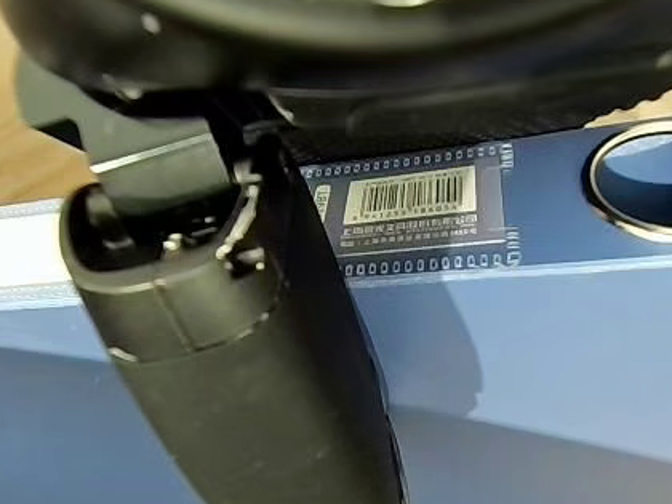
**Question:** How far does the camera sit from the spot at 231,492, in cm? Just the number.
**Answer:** 6.7

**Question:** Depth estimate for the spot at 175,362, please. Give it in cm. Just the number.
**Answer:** 5.6

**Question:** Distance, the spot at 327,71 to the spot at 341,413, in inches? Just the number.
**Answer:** 1.7

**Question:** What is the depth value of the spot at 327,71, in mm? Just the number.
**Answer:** 51

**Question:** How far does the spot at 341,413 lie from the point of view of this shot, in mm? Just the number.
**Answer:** 67

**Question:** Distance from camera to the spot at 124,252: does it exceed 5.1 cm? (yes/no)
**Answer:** Yes.

